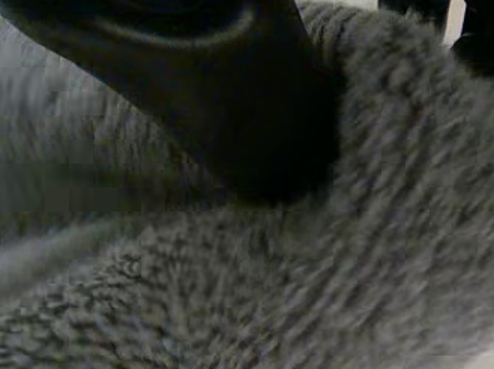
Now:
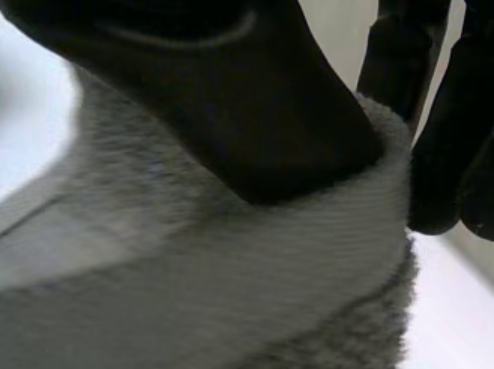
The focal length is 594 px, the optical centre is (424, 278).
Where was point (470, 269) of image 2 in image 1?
out of view
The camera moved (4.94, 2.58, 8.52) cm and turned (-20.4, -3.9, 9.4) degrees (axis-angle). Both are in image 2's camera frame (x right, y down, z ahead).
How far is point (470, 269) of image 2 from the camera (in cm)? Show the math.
Same point in image 1: out of view, so can't triangulate
Estimated depth: about 64.2 cm
